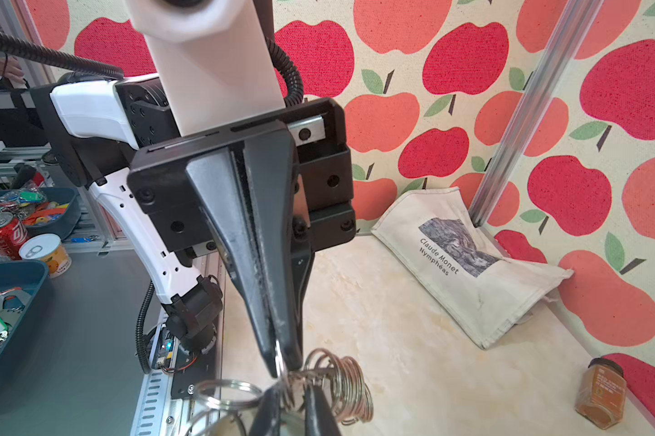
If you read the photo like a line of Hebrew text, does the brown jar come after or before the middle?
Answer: before
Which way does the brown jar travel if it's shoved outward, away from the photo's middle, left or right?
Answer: right
